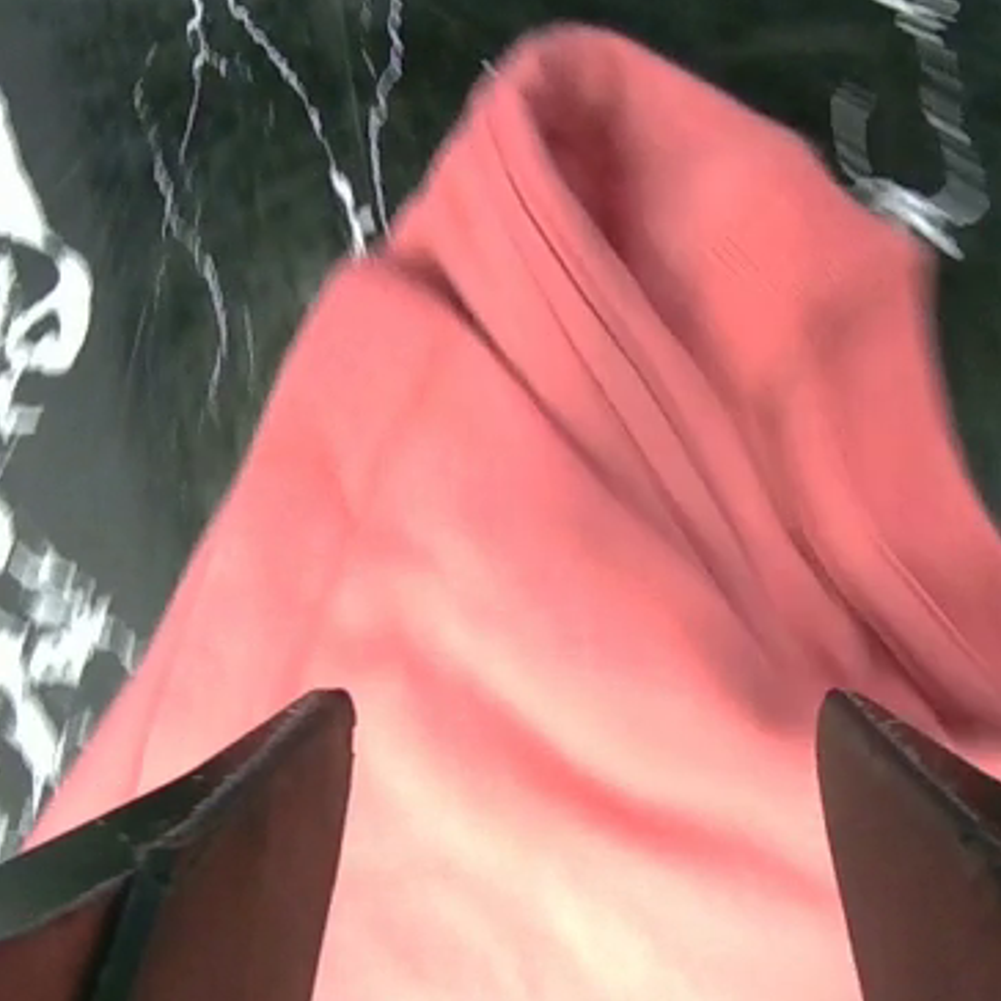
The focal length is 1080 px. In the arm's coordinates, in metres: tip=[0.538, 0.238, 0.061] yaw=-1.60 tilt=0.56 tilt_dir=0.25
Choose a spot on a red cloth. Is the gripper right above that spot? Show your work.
Red cloth: at (603, 485)
Spot straight below the gripper: (620, 622)
Gap right in the picture ~ -0.003 m
Gap up in the picture ~ 0.023 m
Picture right, in the arm's axes = (cos(yaw), sin(yaw)) = (cos(-1.60), sin(-1.60)) = (-0.029, -1.000)
Picture up, in the arm's axes = (-sin(yaw), cos(yaw)) = (1.000, -0.029)
Move = gap right * picture right + gap up * picture up = -0.003 * (-0.029, -1.000) + 0.023 * (1.000, -0.029) = (0.023, 0.002) m
Goal = tip + move = (0.538, 0.238) + (0.023, 0.002) = (0.561, 0.240) m
Distance to move = sqrt(0.023**2 + 0.002**2) = 0.023 m
Lined up (within 0.02 m)? 0.023 >= 0.02, so no
